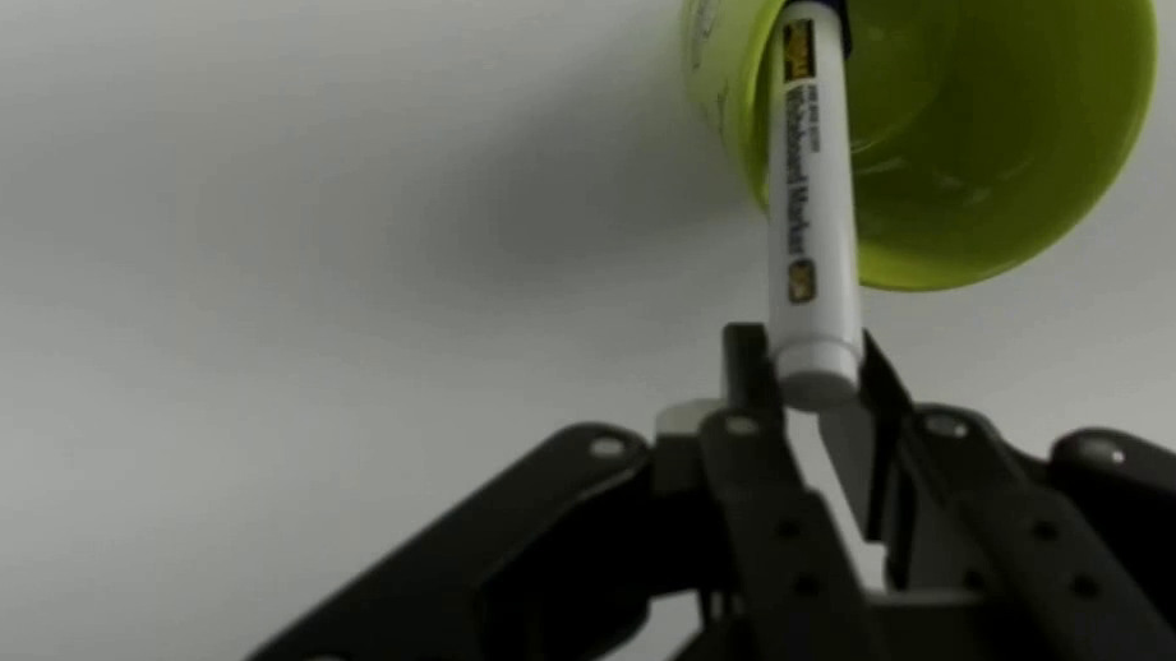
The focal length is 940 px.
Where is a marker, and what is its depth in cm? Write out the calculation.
Pixel: (815, 322)
Edge pixels: (769, 187), (851, 183)
Apparent size = sqrt((851 - 769)**2 + (187 - 183)**2) = 82 px
Actual size ~ 1.4 cm
Distance from the camera = focal length * actual size / apparent size = 940 * 1.4 / 82 = 16.0 cm
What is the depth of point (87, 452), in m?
0.304
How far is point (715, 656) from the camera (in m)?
0.089
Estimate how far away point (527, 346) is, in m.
0.304
